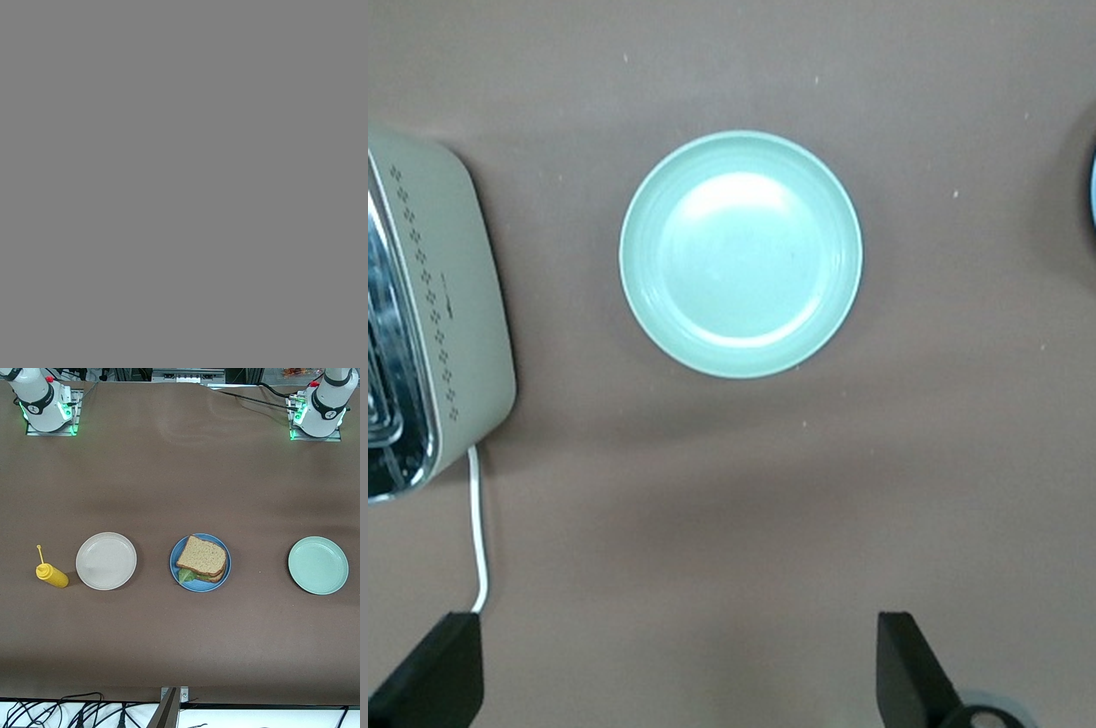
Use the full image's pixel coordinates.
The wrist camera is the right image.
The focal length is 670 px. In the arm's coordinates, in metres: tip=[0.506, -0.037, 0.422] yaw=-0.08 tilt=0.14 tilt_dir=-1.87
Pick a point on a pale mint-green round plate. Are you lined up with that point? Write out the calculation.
Pale mint-green round plate: pixel (742, 255)
Spot straight below the gripper: (727, 332)
Gap right in the picture ≈ 0.014 m
Gap up in the picture ≈ 0.065 m
Picture right, in the arm's axes = (cos(yaw), sin(yaw)) = (cos(-0.08), sin(-0.08)) = (0.997, -0.080)
Picture up, in the arm's axes = (-sin(yaw), cos(yaw)) = (0.080, 0.997)
Move = gap right · picture right + gap up · picture up = 0.014 · (0.997, -0.080) + 0.065 · (0.080, 0.997) = (0.019, 0.064) m
Target = tip + move = (0.506, -0.037) + (0.019, 0.064) = (0.525, 0.027) m
Distance to move = √(0.019² + 0.064²) = 0.067 m
Lined up (within 0.02 m)? 0.067 ≥ 0.02, so no
